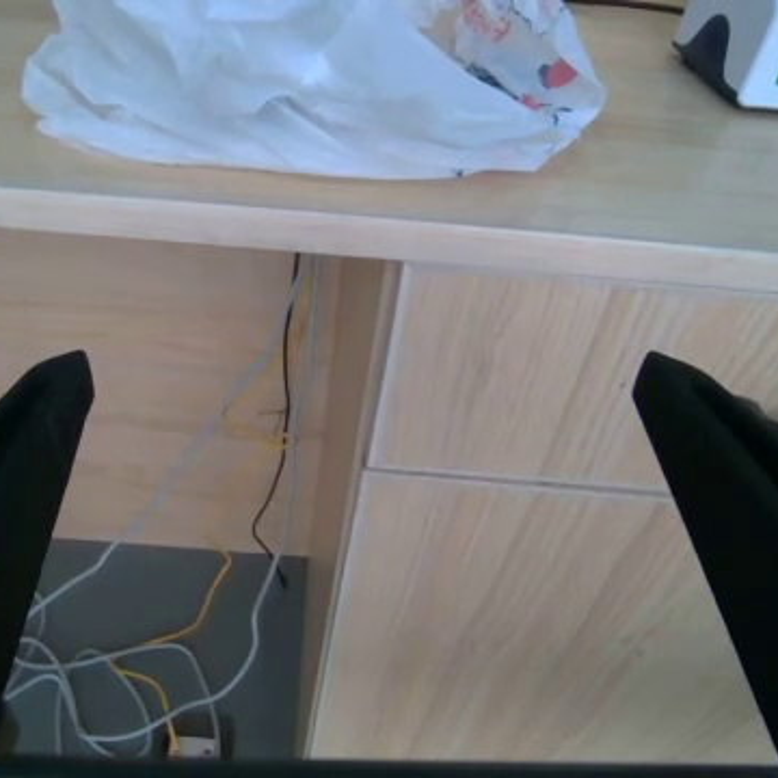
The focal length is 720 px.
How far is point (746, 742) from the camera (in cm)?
60.8
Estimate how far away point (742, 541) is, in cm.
10.1
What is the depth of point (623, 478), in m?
0.39
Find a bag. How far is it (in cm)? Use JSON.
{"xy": [314, 87], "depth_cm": 25.5}
